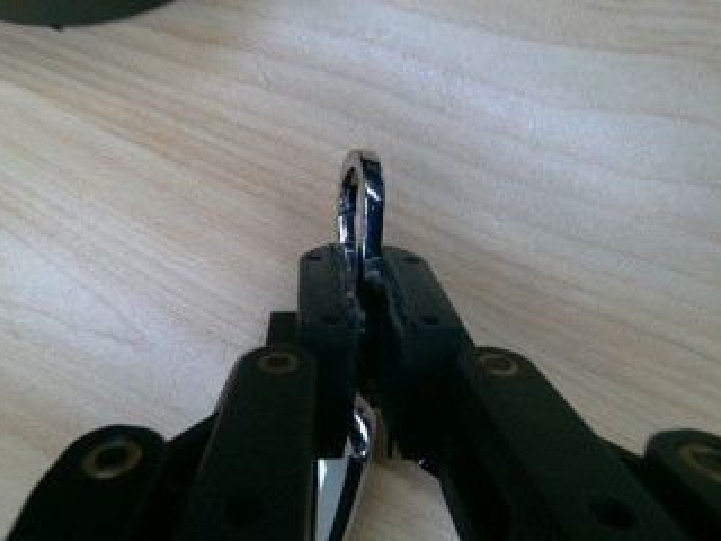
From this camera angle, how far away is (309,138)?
0.13 metres

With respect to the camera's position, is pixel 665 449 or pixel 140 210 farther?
pixel 140 210

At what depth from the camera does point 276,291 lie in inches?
5.33

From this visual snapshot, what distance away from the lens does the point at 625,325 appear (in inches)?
5.53

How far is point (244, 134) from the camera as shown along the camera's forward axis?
133mm

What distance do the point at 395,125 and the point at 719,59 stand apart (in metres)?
0.09

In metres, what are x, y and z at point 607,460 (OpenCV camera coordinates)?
(0.027, 0.021, 0.056)

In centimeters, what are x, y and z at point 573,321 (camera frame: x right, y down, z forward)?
(5.8, 1.4, 14.0)

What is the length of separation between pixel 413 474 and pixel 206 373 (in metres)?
0.07

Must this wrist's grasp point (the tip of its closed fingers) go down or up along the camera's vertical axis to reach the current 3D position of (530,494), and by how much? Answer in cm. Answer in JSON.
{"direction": "down", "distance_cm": 1.7}

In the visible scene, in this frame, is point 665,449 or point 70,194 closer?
point 665,449

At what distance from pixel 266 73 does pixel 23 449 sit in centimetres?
12.8

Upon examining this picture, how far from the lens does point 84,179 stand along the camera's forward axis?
0.431 ft

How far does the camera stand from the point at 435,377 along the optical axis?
7.8 cm

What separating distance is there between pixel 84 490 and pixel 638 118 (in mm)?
151

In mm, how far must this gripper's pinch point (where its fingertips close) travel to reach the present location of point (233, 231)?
44

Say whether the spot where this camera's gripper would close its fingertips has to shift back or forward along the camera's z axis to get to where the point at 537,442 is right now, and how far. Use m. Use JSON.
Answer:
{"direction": "back", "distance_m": 0.054}

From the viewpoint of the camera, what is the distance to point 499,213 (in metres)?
0.14

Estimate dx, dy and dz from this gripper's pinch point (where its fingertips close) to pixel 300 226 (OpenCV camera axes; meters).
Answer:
(-0.016, -0.019, 0.022)

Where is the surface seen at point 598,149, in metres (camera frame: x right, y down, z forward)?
(0.064, -0.033, 0.138)

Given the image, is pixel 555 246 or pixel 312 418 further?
pixel 555 246

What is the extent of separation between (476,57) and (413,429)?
0.10 meters

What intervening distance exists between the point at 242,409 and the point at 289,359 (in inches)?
0.50

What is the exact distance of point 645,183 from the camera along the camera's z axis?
0.14 m

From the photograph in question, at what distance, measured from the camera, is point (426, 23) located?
0.441 feet
